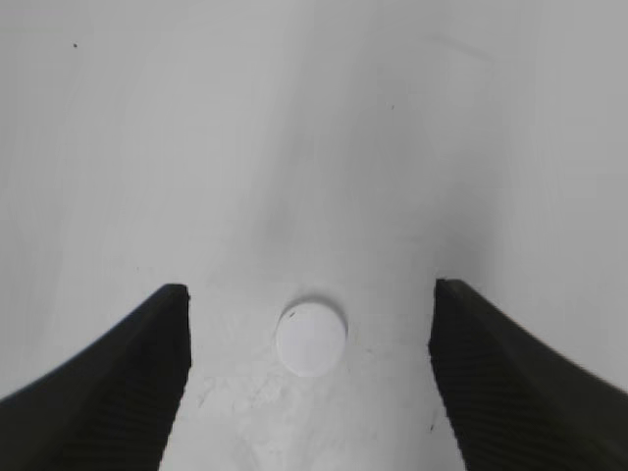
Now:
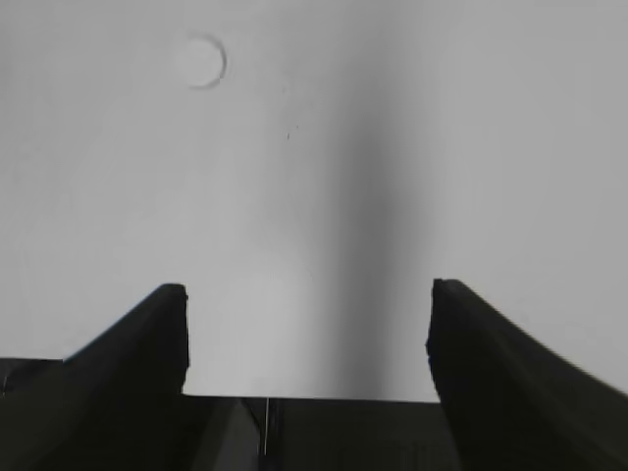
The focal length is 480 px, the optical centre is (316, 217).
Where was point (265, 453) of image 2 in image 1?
out of view
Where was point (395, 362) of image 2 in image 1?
out of view
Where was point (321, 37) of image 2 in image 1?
hidden
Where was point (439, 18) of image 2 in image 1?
out of view
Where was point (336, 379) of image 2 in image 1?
out of view
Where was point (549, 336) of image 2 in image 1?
out of view
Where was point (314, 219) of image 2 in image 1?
out of view
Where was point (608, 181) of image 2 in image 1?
out of view
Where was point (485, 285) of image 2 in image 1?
out of view
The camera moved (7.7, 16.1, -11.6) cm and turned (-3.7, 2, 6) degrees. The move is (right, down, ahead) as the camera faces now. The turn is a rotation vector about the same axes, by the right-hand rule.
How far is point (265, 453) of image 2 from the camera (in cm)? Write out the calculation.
In image 1: out of view, so can't triangulate
Estimated depth ≈ 109.6 cm
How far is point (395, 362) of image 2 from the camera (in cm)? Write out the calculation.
In image 1: out of view, so can't triangulate
Estimated depth ≈ 37.9 cm
